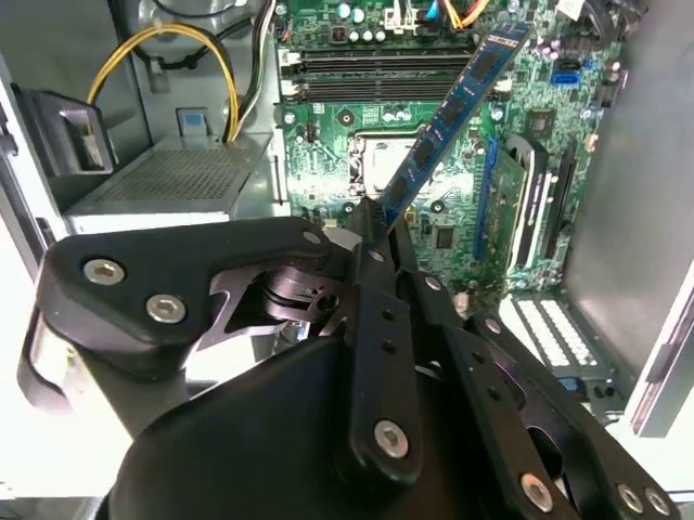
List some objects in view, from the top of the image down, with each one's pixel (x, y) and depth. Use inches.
- black RAM slot: [409, 60]; 11.7 in
- green expansion card: [360, 79]; 12.1 in
- black RAM slot: [400, 89]; 12.2 in
- black RAM slot: [567, 166]; 13.2 in
- perforated metal box: [180, 180]; 10.0 in

